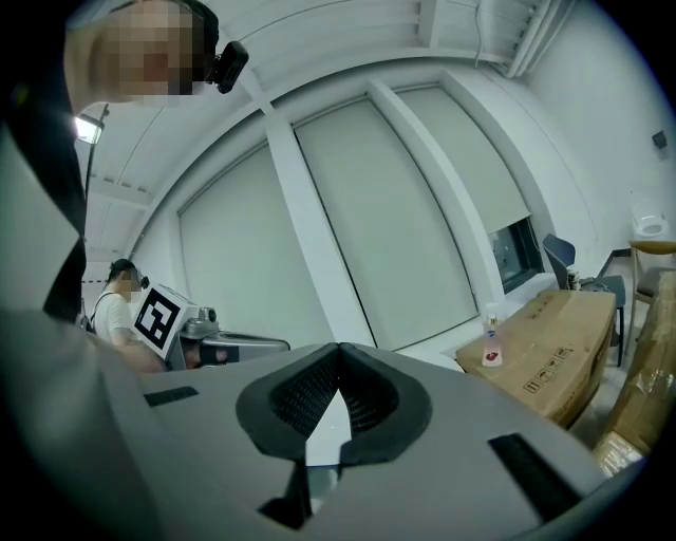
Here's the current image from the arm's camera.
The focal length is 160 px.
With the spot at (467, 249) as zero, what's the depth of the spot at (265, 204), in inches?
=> 15.4
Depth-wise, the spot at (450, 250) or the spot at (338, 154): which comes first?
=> spot at (450, 250)
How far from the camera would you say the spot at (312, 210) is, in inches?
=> 40.2
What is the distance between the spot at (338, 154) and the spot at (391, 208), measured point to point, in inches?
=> 25.3
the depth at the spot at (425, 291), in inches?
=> 40.2
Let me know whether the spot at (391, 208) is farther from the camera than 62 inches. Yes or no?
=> No
